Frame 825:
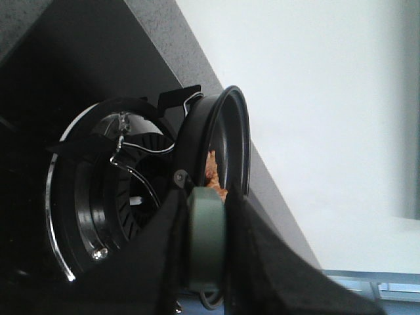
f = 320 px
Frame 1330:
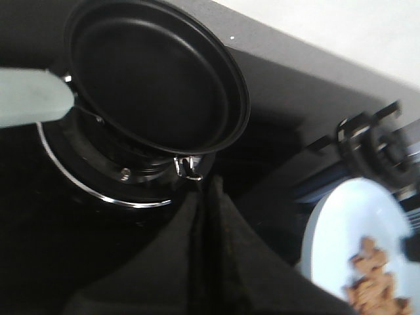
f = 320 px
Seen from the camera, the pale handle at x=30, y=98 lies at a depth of 6.7 inches.
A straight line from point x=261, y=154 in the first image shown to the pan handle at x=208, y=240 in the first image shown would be 22.6 inches long.
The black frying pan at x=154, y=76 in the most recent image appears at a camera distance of 11.9 inches.
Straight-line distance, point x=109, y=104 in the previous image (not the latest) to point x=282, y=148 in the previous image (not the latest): 17.1 inches.
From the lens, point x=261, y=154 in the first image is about 26.3 inches away.
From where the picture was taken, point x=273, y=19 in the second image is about 23.3 inches away.
